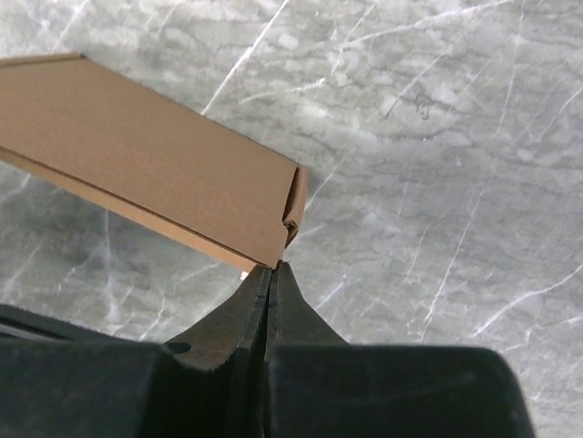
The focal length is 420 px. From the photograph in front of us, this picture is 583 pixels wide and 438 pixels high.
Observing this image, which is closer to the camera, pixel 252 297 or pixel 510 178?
pixel 252 297

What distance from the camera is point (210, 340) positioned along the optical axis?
0.080 meters

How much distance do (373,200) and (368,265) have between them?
41 mm

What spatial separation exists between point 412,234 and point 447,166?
1.71 inches

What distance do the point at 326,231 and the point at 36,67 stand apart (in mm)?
164

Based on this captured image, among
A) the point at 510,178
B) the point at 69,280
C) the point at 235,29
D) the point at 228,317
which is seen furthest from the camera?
the point at 69,280

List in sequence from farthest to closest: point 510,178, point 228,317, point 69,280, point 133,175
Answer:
point 69,280
point 510,178
point 133,175
point 228,317

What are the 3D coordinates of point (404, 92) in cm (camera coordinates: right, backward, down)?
(5.9, -22.2, -6.6)

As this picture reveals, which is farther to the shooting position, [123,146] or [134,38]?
[134,38]

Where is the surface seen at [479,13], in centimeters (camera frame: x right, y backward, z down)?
(9.3, -20.9, -10.2)

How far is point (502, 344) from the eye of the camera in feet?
0.899

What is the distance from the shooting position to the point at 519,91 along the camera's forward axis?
221 mm

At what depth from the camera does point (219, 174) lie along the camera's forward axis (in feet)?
0.570

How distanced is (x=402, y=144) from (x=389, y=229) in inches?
1.95

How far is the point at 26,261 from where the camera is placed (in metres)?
0.256

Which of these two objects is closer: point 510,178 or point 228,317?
point 228,317

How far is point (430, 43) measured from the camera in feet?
0.700

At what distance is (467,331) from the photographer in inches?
10.67

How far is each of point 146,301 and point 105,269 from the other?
0.103 ft

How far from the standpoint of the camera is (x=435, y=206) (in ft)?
0.795

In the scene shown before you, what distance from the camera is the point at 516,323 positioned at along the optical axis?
0.269 metres

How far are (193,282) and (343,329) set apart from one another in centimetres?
9.9

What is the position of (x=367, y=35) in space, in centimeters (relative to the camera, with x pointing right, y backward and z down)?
(3.8, -21.2, -9.2)
